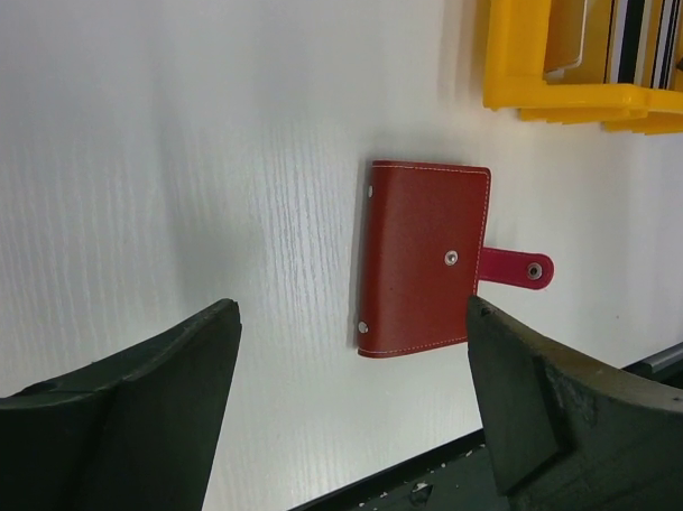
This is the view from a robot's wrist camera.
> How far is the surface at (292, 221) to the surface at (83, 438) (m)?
I get 0.157 metres.
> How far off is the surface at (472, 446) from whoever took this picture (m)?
0.304 metres from the camera.
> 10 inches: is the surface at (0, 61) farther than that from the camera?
No
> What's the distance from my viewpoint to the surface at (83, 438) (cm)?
It's roughly 6.5 centimetres from the lens.
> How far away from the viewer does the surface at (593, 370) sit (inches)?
Around 3.3 inches.
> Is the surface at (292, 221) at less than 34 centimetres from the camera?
Yes
